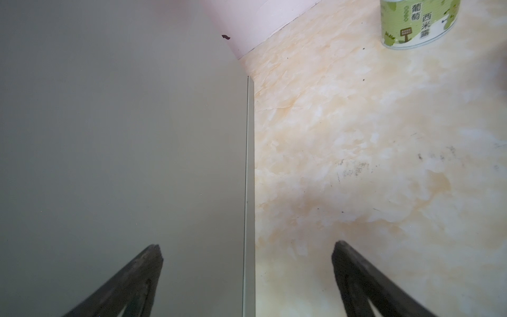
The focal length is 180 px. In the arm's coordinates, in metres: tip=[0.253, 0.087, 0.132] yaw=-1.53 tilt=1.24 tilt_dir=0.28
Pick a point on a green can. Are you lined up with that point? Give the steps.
Green can: pixel (416, 21)
Going straight down, the gripper lands at: (315, 276)
Offset right in the image ≈ 0.188 m
Offset up in the image ≈ 0.217 m
Image right, in the arm's axes = (cos(yaw), sin(yaw)) = (cos(-1.53), sin(-1.53)) = (0.041, -0.999)
Image up, in the arm's axes = (-sin(yaw), cos(yaw)) = (0.999, 0.041)
Move = offset right × image right + offset up × image up = 0.188 × (0.041, -0.999) + 0.217 × (0.999, 0.041) = (0.224, -0.179) m
Goal = tip + move = (0.253, 0.087) + (0.224, -0.179) = (0.477, -0.092) m
Distance to move = √(0.224² + (-0.179)²) = 0.287 m
Lined up (within 0.02 m)? 0.287 ≥ 0.02, so no
